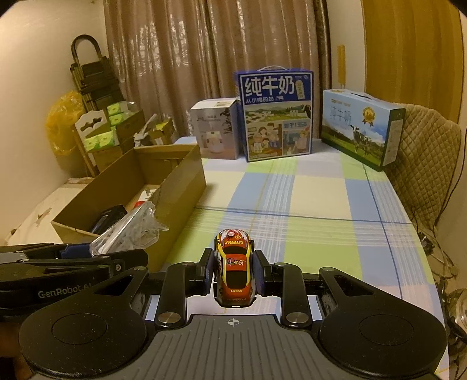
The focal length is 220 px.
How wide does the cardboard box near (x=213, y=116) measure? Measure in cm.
14.5 centimeters

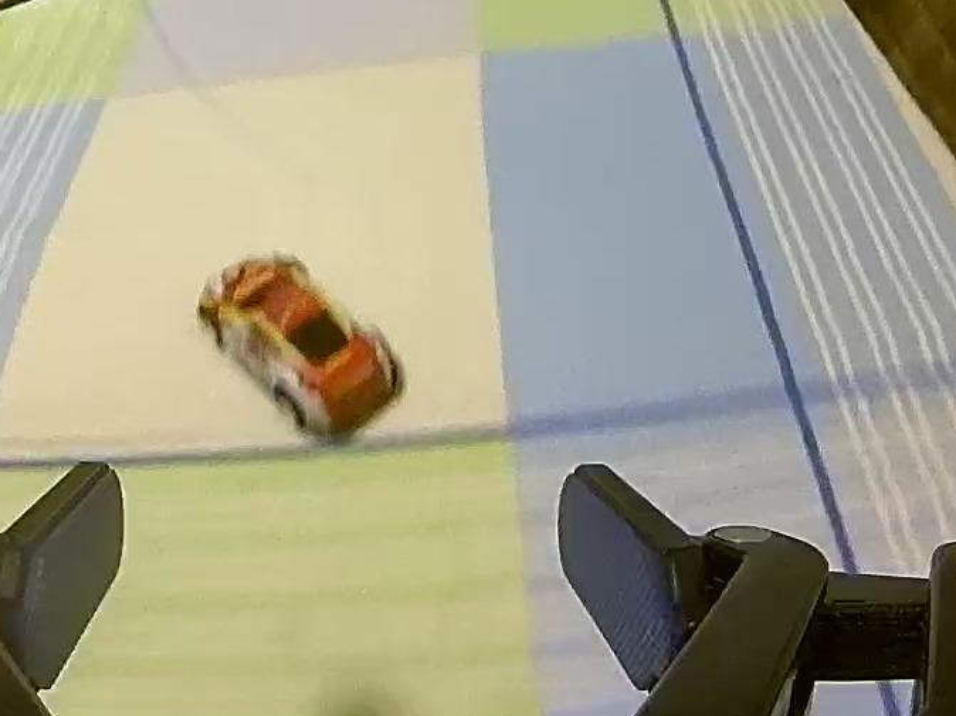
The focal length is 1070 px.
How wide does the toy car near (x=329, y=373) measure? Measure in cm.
2.8 centimeters

